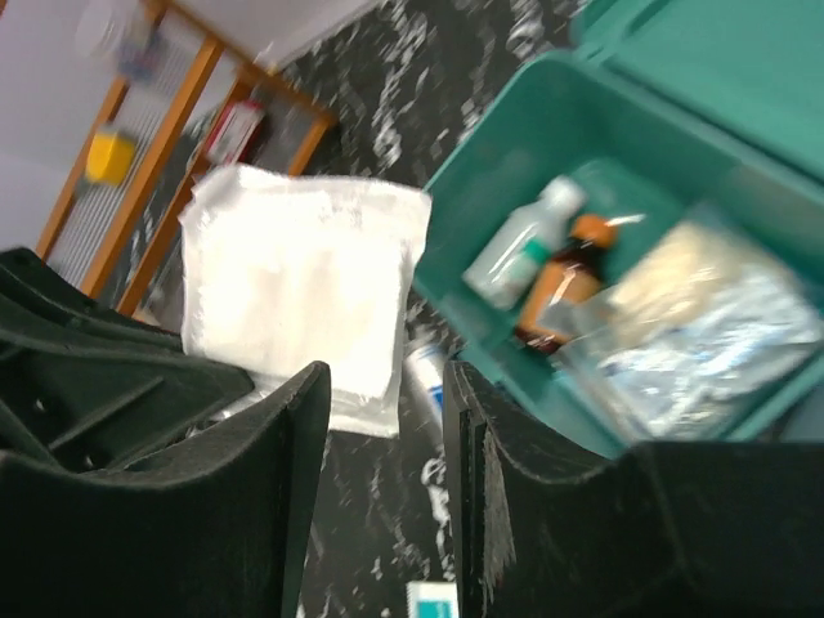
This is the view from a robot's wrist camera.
Question: If I wanted my jaws lined up with the white bottle at column 493, row 276, how far would I slide sideways? No need to be exact.
Answer: 70 millimeters to the right

Question: What forward distance along the gripper's pointing direction separates the fingertips from the white packet at column 299, row 264? No need to be exact.
Answer: approximately 56 millimeters

Question: How far must the end effector move forward until its tips are level with the orange-capped bottle at column 571, row 277? No need to be exact.
Answer: approximately 150 millimeters

Question: How far away does the white bottle at column 493, row 276 sit from the point where this was shot? No need to be exact.
Answer: approximately 368 millimeters

Question: How far must I translate sideways so my jaws align with the orange-capped bottle at column 571, row 277? No need to be exact.
Answer: 116 millimeters to the right

Question: Do I correct left or right to get aligned with the white packet at column 299, row 264?
Answer: left

